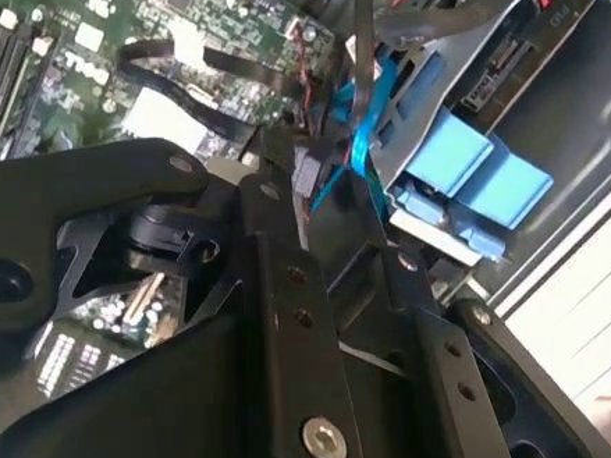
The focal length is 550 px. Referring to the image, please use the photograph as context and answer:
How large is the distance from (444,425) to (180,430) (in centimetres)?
3.6

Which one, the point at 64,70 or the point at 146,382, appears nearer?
the point at 146,382

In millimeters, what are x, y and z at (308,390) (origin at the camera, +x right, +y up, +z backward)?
(0, -21, -71)

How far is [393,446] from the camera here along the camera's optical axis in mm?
79

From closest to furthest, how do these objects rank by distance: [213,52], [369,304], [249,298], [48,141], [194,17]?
[249,298], [369,304], [213,52], [194,17], [48,141]

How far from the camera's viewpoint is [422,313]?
10.0cm

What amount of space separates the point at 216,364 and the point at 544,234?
18.4 centimetres

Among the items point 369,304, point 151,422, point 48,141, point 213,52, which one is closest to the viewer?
point 151,422

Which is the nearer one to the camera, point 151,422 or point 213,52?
point 151,422

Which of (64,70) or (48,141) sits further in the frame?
(48,141)

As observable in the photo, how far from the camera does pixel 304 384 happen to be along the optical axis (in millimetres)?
72

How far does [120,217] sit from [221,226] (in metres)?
0.02

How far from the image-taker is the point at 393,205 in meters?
0.22

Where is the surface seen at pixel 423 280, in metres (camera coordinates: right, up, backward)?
(0.025, -0.011, -0.119)

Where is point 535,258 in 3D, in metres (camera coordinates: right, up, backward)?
(0.092, -0.012, -0.224)

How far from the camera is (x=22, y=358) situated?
68 millimetres

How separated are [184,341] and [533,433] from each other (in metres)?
0.06

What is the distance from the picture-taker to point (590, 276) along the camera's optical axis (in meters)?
0.44

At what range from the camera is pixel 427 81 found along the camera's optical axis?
0.739 feet

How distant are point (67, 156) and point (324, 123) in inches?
7.15

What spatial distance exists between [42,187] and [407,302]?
0.07 meters

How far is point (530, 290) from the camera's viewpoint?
0.23 m

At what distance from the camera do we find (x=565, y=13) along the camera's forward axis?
174 millimetres
